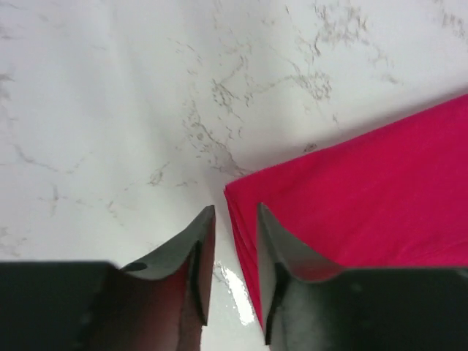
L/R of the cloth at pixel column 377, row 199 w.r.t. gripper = right
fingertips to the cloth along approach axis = 16 millimeters
